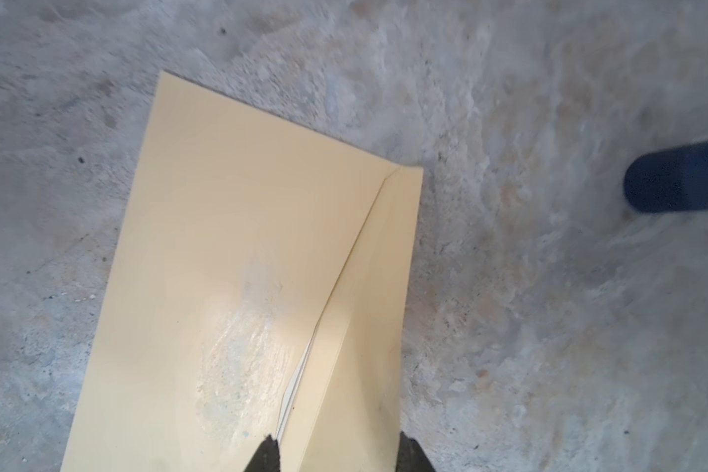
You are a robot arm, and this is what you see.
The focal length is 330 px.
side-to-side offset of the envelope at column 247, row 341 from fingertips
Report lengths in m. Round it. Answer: Laterally, the envelope at column 247, row 341 lies away from the gripper tips by 0.04 meters left.
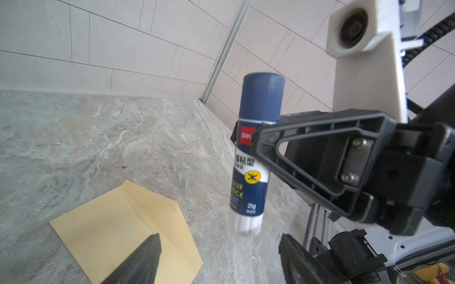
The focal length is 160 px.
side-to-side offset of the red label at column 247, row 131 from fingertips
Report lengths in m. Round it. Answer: Laterally, the red label at column 247, row 131 lies away from the gripper tips by 0.02 meters right.
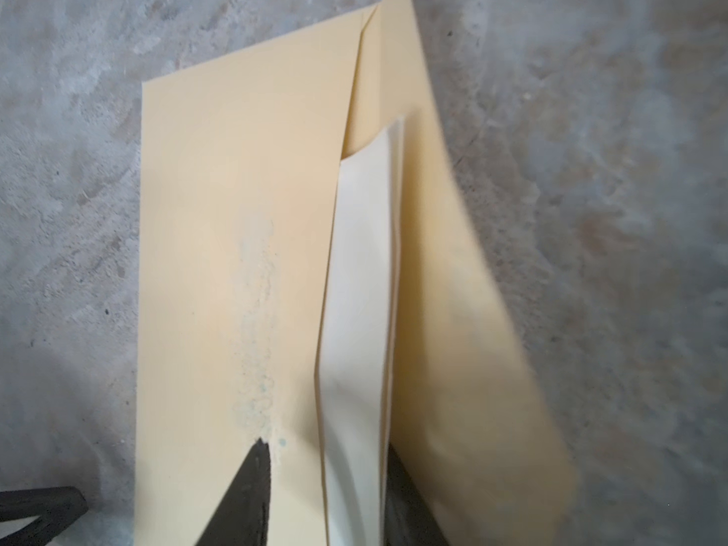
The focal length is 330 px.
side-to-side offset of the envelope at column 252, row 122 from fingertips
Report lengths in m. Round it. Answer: Laterally, the envelope at column 252, row 122 lies away from the gripper tips by 0.02 meters left.
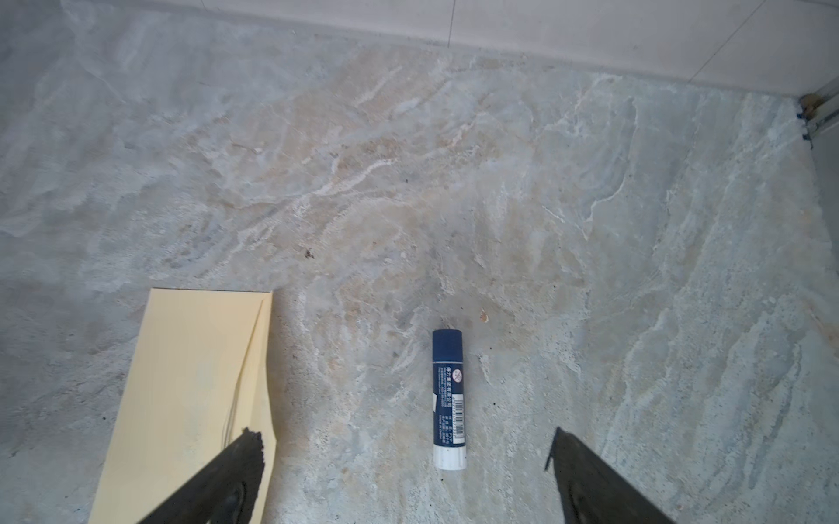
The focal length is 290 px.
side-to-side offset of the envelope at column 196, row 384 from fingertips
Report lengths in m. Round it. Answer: Laterally, the envelope at column 196, row 384 lies away from the gripper tips by 0.18 meters left.
